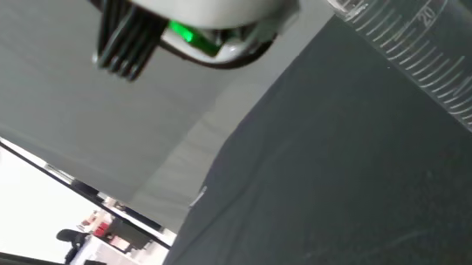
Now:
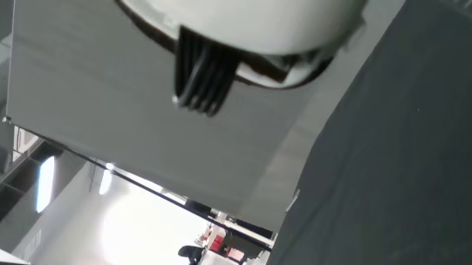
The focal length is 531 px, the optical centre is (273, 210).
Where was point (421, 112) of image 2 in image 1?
[337, 132]
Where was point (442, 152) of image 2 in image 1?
[355, 171]
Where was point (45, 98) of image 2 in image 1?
out of view
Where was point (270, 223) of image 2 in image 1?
[165, 215]
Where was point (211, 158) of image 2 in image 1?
[110, 141]
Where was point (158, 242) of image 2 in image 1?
[35, 222]
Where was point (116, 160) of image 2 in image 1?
[3, 130]
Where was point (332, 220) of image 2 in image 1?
[243, 219]
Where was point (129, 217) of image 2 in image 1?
[5, 191]
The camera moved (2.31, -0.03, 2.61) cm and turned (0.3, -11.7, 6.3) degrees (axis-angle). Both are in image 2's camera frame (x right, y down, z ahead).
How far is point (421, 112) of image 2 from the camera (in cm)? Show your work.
Same point in image 1: (337, 132)
Lens distortion: small
With the camera's turn undone = (337, 132) rotated by (-0.3, 11.7, -6.3) degrees = (442, 118)
Disparity in x = 442 - 421 = 21 px
Pixels from centre = 442 - 273 = 169 px
Depth = (focal length * move right - pixels from centre * move ahead) / disparity = (531 * 2.31 - 169 * 2.61) / 21 = (1226.61 - 441.09) / 21 = 785.52 / 21 = 37.4 cm
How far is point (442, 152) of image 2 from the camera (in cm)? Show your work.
Same point in image 1: (355, 171)
Lens distortion: small
With the camera's turn undone = (355, 171) rotated by (-0.3, 11.7, -6.3) degrees = (466, 156)
Disparity in x = 466 - 442 = 24 px
Pixels from centre = 466 - 273 = 193 px
Depth = (focal length * move right - pixels from centre * move ahead) / disparity = (531 * 2.31 - 193 * 2.61) / 24 = (1226.61 - 503.73) / 24 = 722.88 / 24 = 30.1 cm
